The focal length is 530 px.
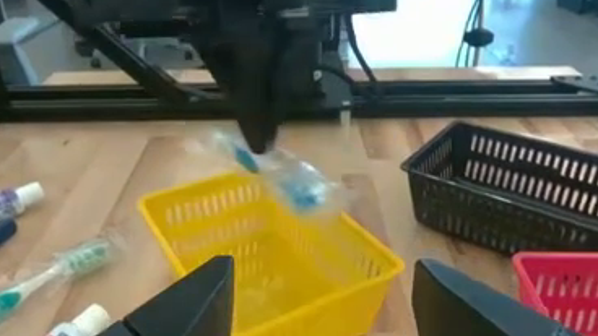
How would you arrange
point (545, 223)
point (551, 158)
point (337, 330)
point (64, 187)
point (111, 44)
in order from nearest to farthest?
point (337, 330)
point (545, 223)
point (551, 158)
point (64, 187)
point (111, 44)

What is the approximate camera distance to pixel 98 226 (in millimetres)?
429

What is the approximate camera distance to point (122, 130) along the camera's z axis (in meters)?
0.60

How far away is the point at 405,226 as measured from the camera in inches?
16.87

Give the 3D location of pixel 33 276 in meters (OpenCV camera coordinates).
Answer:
(-0.188, 0.077, 0.364)

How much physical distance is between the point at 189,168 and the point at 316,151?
13.0 centimetres

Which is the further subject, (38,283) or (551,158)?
(551,158)

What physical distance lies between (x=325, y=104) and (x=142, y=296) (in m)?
0.32

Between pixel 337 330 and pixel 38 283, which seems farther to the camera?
pixel 38 283

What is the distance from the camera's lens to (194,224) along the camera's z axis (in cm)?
37.3

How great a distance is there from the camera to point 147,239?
413 millimetres

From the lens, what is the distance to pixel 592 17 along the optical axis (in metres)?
4.24

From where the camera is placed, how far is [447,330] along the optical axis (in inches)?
3.50

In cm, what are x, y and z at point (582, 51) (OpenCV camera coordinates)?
(182.8, -75.2, 346.7)

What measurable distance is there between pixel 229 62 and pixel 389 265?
0.14 m

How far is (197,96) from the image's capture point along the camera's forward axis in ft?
2.03

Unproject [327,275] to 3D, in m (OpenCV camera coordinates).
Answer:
(0.019, 0.073, 0.358)

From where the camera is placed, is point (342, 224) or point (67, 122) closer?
point (342, 224)

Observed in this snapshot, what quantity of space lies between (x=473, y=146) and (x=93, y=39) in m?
0.42

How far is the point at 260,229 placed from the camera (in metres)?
0.41

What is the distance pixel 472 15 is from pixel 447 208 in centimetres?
95.8

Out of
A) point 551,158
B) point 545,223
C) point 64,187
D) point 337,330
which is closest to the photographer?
point 337,330

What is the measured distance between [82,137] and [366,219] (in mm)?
341
